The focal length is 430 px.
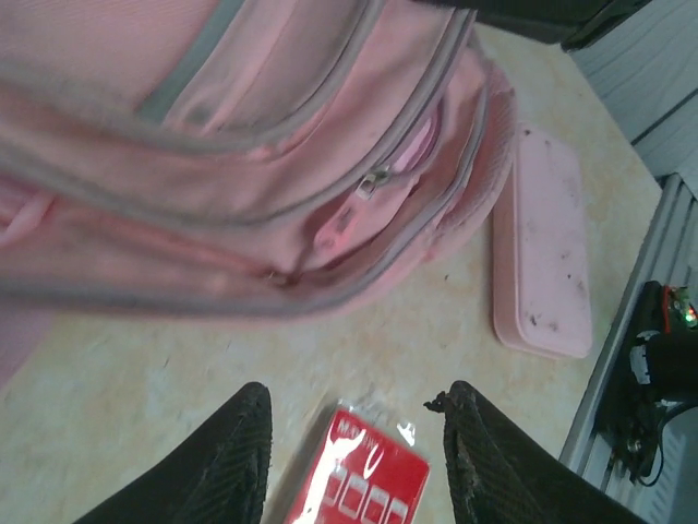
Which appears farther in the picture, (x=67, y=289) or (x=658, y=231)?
(x=658, y=231)

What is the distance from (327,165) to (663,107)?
584 millimetres

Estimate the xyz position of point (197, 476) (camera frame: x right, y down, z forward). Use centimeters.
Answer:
(-2.0, 2.9, 5.8)

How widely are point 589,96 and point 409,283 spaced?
1.321 feet

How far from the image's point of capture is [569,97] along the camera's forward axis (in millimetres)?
496

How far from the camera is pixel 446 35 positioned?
0.182 meters

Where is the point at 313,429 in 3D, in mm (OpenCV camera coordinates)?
(-18, 94, 240)

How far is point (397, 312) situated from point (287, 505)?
0.132 metres

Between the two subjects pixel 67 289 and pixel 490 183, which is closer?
pixel 67 289

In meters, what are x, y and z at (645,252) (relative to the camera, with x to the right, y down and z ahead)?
(0.346, -0.011, 0.490)

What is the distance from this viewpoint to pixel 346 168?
18.0 centimetres

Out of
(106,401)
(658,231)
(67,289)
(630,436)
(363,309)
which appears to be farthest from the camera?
(658,231)

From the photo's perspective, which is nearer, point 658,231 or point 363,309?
point 363,309

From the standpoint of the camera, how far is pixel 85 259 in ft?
0.533

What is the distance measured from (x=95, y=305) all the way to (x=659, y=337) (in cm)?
46.3

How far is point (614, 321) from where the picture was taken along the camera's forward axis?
1.392ft

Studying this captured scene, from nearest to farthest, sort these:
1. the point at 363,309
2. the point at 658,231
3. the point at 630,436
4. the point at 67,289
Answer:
the point at 67,289
the point at 363,309
the point at 630,436
the point at 658,231

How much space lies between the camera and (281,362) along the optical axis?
0.240 m

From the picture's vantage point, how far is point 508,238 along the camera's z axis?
1.125ft

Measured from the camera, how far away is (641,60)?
1.730 feet

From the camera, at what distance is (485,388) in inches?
12.50

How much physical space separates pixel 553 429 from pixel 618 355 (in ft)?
0.397

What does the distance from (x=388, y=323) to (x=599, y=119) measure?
0.427 meters
